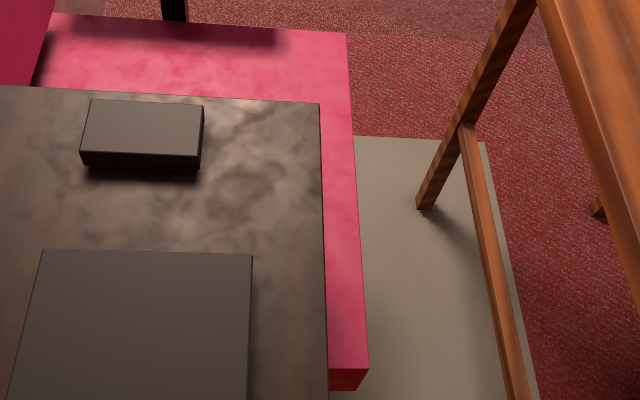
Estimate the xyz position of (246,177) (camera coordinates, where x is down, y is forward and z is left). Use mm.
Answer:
(-20, 535, 66)

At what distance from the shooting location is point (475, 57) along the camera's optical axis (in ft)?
5.658

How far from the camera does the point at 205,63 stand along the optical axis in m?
0.854

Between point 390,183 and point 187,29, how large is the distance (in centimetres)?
70.5

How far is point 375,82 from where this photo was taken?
1.626 meters

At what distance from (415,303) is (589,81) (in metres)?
0.730

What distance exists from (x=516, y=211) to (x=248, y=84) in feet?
2.817

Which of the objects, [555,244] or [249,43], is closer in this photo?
[249,43]

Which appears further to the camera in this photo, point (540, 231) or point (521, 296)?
point (540, 231)

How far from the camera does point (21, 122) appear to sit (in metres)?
0.539

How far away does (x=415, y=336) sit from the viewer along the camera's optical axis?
1.248m

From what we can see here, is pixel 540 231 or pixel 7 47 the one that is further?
pixel 540 231

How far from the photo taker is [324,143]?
2.628ft

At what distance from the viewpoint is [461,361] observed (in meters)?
1.230

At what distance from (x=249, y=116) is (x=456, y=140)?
0.709 m

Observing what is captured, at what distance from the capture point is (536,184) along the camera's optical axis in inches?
59.10

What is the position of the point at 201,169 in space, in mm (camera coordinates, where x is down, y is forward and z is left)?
(-27, 534, 106)

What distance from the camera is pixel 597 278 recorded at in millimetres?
1375

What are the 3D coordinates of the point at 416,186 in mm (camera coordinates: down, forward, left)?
(-33, 1454, -234)

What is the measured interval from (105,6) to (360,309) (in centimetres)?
135.1

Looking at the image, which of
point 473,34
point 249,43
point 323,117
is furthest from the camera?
point 473,34

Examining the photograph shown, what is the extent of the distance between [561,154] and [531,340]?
1.770ft

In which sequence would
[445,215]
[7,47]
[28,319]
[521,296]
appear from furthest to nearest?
[445,215]
[521,296]
[7,47]
[28,319]
